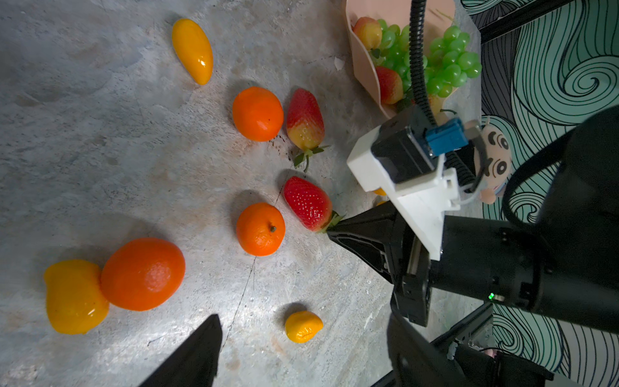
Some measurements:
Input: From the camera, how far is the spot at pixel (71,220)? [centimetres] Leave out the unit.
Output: 13.1
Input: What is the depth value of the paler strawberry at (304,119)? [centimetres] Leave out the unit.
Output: 19.9
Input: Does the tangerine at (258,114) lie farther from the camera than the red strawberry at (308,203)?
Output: No.
